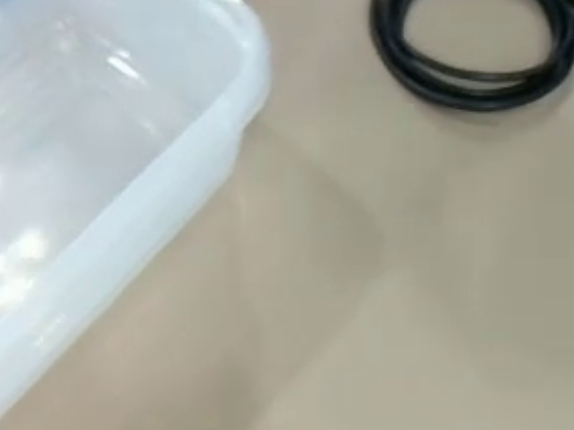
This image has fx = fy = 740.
Camera-to-point 558,207 range? Reply in plain English.
0.450 m or so.
Of the bin near 230,11 and point 376,106, which is a longer way from the camera? Reply in plain English.
Point 376,106 is the farther one.
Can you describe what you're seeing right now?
A translucent whitish plastic container fills the upper left, and a looped black cable-like object sits at the top right, both on a plain tan surface.
Need depth of point 193,218 from the camera. Reply in plain English.
Looks like 0.441 m.
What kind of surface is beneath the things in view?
A plain beige surface
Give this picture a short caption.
Plastic container and black coil on beige
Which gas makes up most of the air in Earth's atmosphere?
Nitrogen
